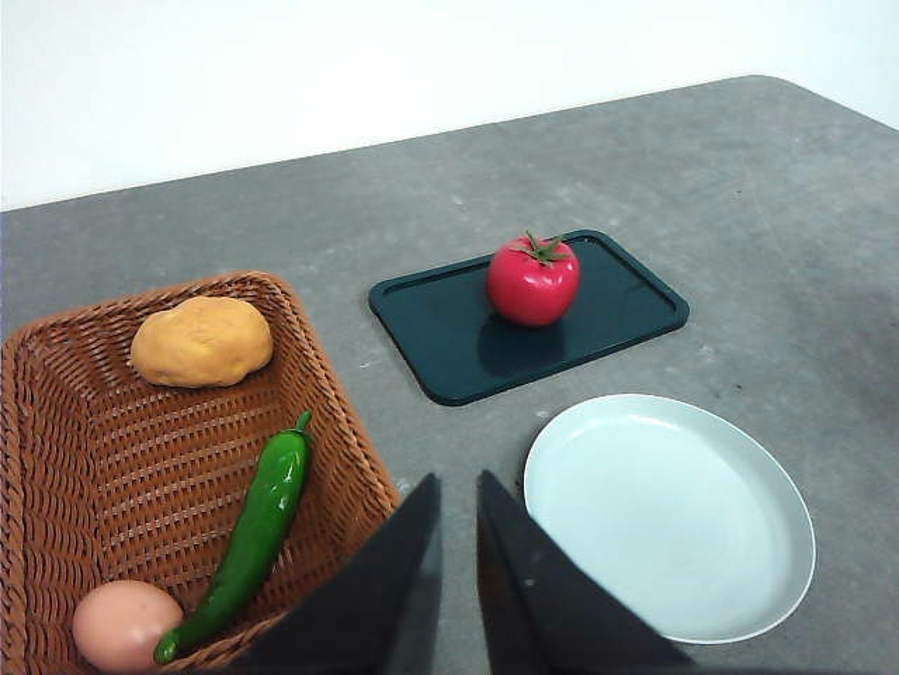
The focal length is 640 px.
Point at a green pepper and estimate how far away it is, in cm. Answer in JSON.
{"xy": [273, 495], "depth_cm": 38.2}
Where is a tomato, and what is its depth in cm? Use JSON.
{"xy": [531, 273], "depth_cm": 52.7}
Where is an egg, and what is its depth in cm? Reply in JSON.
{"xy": [120, 622], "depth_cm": 31.5}
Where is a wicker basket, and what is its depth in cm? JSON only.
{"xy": [127, 474], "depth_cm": 42.2}
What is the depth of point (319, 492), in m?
0.411
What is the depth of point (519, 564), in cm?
8.6
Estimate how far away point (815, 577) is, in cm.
40.6
